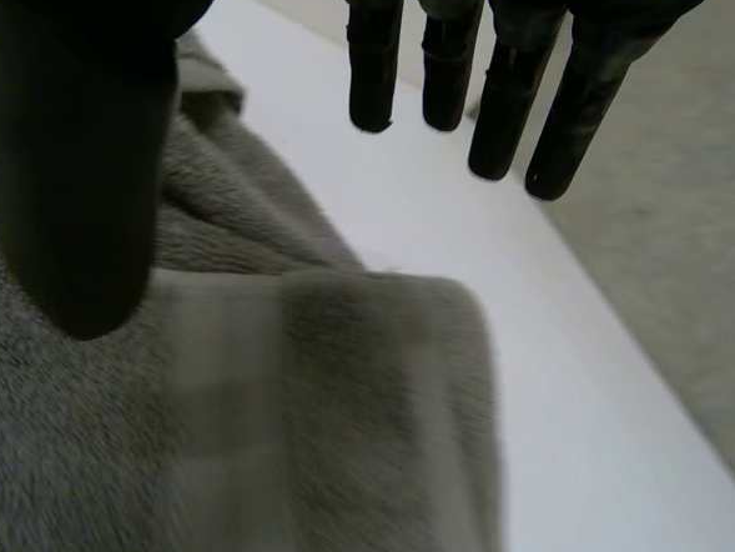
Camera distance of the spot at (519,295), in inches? The camera sees the spot at (519,295) at a depth of 19 inches.
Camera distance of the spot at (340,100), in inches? The camera sees the spot at (340,100) at a depth of 22 inches.
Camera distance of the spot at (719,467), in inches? The camera sees the spot at (719,467) at a depth of 20 inches.
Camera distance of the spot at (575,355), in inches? The camera sees the spot at (575,355) at a depth of 19 inches.
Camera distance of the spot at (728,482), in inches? The camera sees the spot at (728,482) at a depth of 19 inches.
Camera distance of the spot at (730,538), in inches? The camera sees the spot at (730,538) at a depth of 16 inches.
